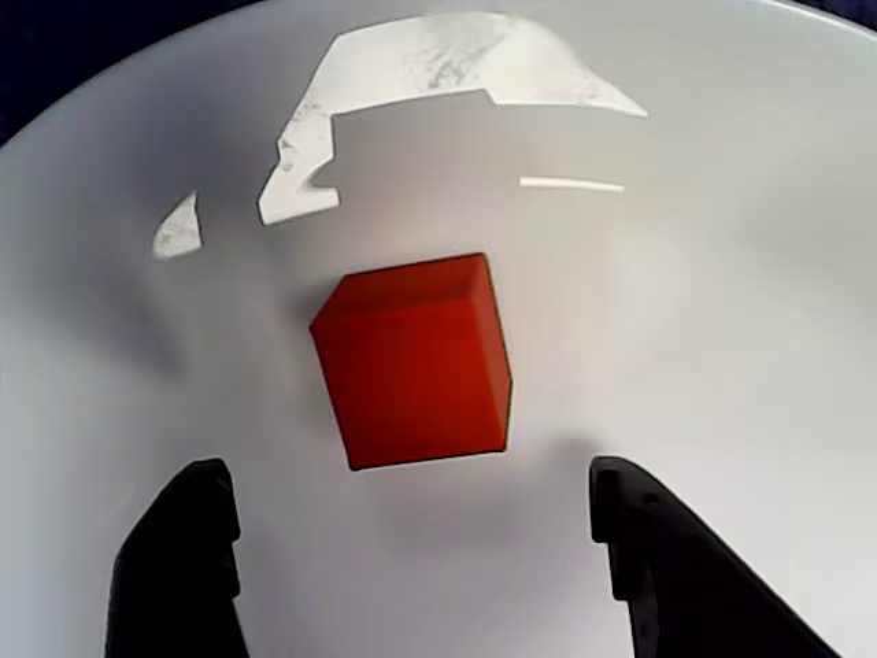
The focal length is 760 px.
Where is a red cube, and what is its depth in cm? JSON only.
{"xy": [409, 335], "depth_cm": 8.8}
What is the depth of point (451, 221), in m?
0.100
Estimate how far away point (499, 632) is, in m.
0.123
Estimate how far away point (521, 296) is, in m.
0.103
